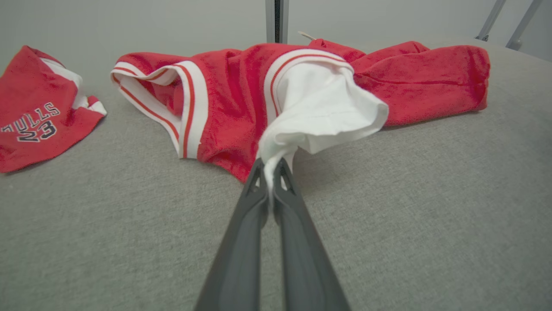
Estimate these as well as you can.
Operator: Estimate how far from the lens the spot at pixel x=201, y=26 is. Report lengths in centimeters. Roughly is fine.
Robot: 58
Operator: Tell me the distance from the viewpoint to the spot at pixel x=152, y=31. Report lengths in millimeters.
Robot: 547
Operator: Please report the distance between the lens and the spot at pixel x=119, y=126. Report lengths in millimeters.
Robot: 225
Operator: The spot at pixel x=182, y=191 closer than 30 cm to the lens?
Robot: Yes.
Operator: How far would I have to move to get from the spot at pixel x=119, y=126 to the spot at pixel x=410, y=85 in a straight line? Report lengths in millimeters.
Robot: 317
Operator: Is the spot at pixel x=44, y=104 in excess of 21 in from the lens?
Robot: No.
